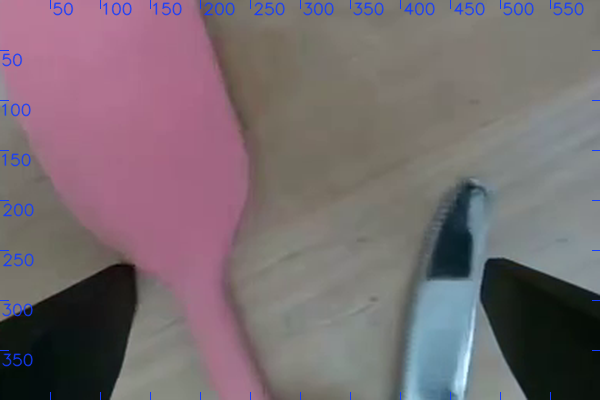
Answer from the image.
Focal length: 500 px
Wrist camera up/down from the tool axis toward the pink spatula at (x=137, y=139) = up
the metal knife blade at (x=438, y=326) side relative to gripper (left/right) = right
